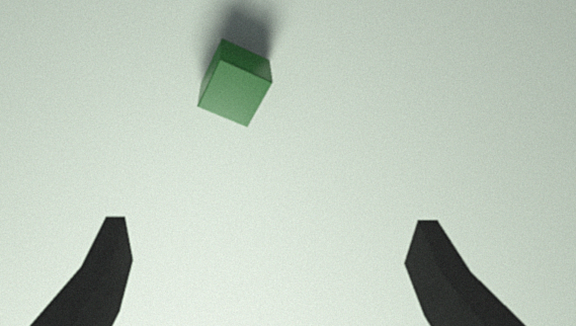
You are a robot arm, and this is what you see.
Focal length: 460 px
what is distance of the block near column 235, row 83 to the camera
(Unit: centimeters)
Approx. 24 centimeters
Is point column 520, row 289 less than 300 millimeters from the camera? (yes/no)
No
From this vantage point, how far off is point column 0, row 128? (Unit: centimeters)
Approx. 27 centimeters
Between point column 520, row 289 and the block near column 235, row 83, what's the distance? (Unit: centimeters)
Approx. 31 centimeters
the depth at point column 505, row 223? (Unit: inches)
Approx. 14 inches
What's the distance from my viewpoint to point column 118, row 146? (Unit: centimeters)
Approx. 29 centimeters
